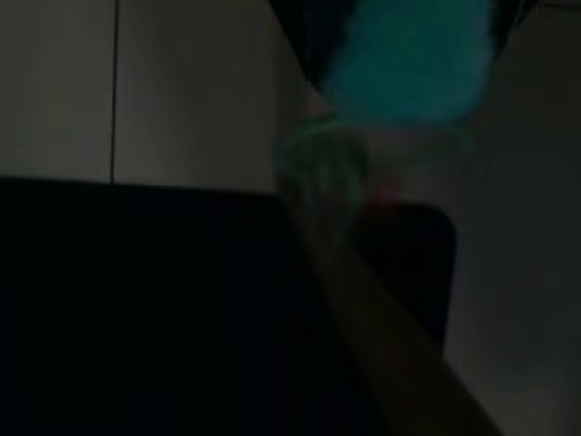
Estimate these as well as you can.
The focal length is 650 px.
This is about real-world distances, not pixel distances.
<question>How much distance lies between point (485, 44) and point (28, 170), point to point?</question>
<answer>28.9 inches</answer>
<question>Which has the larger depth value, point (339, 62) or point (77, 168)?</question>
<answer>point (77, 168)</answer>
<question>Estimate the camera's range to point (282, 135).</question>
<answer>28.4 inches</answer>
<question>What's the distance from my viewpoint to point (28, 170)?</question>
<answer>29.0 inches</answer>
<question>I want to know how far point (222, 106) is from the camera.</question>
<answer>28.0 inches</answer>
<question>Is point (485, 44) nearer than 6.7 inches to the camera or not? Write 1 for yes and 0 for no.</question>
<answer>1</answer>
